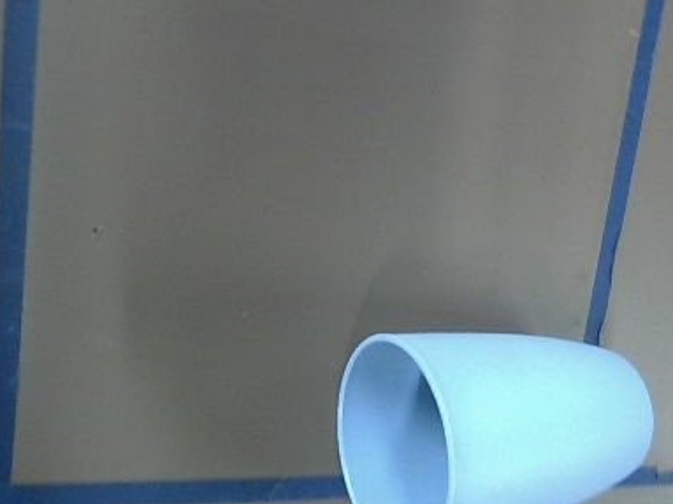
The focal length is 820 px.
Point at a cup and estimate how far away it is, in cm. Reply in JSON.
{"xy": [477, 432], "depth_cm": 26.1}
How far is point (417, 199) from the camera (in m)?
0.317
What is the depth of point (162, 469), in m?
0.298
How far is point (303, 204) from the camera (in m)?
0.299
